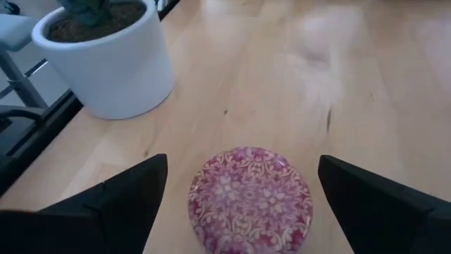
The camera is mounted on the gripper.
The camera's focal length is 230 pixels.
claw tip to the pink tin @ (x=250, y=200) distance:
2 centimetres.
